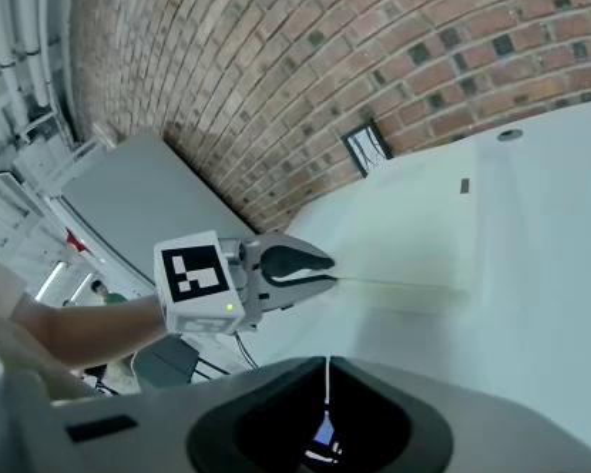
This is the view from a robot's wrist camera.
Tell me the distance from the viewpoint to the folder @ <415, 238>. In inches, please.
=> 8.8 inches
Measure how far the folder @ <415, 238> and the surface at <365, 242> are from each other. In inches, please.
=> 2.9 inches
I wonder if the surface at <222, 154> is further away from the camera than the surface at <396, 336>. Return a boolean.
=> true
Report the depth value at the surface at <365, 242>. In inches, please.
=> 11.2 inches
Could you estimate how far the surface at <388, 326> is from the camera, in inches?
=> 9.4 inches
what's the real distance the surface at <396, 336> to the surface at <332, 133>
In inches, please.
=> 23.5 inches
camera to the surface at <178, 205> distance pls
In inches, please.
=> 37.1 inches
